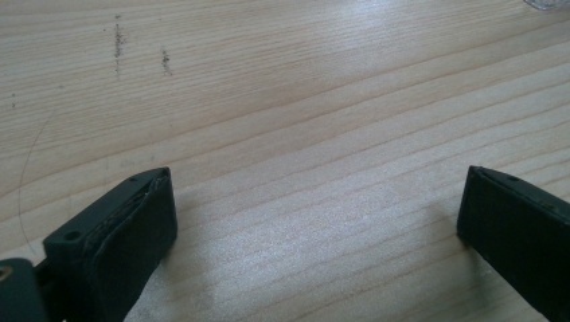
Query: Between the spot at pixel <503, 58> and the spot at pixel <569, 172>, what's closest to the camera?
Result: The spot at pixel <569, 172>
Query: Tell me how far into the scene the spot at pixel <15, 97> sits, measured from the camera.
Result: Approximately 12.5 centimeters
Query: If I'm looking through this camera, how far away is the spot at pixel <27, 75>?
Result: Approximately 13.0 centimeters
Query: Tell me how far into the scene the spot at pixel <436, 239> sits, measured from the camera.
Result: Approximately 10.3 centimeters
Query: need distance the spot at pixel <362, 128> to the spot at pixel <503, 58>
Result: Approximately 8.2 centimeters
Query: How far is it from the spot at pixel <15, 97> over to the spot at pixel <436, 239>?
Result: Approximately 18.1 centimeters
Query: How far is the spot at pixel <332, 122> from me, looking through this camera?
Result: Approximately 12.2 centimeters
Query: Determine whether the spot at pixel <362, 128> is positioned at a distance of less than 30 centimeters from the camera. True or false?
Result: True
